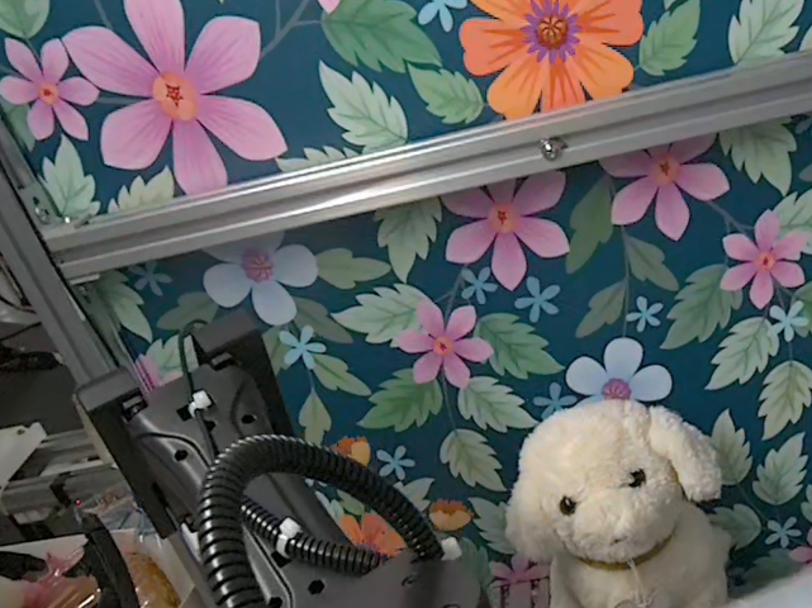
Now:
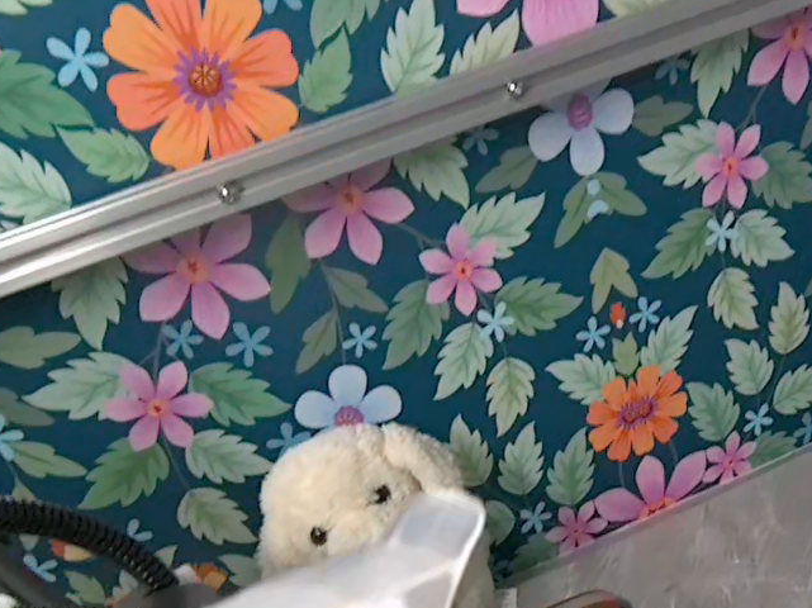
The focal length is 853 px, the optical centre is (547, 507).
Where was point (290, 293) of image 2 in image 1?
[587, 256]
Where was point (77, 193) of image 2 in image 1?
[414, 130]
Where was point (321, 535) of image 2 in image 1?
[570, 505]
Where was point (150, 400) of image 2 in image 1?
[438, 338]
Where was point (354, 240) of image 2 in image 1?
[660, 212]
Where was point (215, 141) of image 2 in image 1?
[548, 94]
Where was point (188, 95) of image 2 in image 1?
[532, 45]
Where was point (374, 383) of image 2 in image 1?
[648, 360]
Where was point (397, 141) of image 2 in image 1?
[728, 115]
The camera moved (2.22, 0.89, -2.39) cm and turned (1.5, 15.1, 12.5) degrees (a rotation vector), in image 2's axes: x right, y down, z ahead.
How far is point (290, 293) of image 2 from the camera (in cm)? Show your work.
In image 1: (587, 256)
Lens distortion: small, but non-square pixels can throw off triangulation
Depth by eye ≈ 64.7 cm
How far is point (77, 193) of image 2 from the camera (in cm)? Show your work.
In image 1: (414, 130)
Lens distortion: small, but non-square pixels can throw off triangulation
Depth by eye ≈ 56.2 cm
